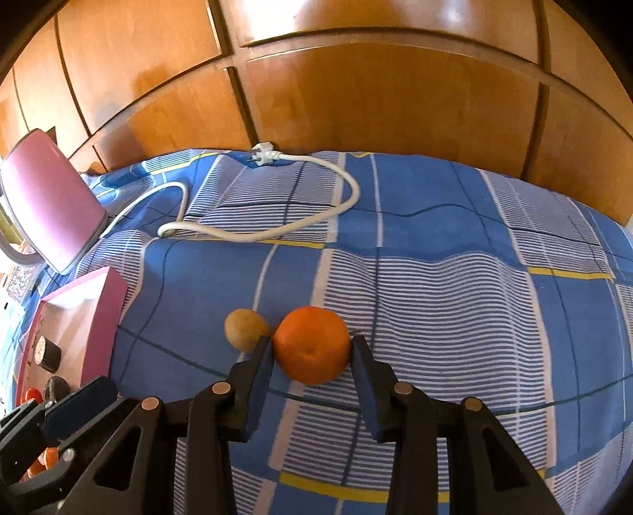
Tell me the distance from the viewpoint to the small tan fruit at (245, 329). Give it in centimetres. A rough figure will do. Answer in JSON. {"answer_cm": 13}
Tell me the distance from the viewpoint to the orange at (311, 344). Give it in centimetres. A rough figure will do. Answer in JSON. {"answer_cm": 10}
Tell me the distance from the viewpoint to the bed at (455, 277). Give it in centimetres. A rough figure will do. Answer in JSON. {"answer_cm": 14}
Tell me the distance from the viewpoint to point (475, 291). Give it in centimetres. A rough figure will do. Answer in JSON. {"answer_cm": 13}
Tell me the distance from the viewpoint to point (515, 290). Give it in centimetres. A rough figure will do. Answer in JSON. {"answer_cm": 13}
Tell me the distance from the viewpoint to point (438, 418). Give it in centimetres. A rough figure will do. Answer in JSON. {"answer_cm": 6}
Say whether point (215, 355) sits closer to the lens than point (304, 166) does. Answer in JSON. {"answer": true}
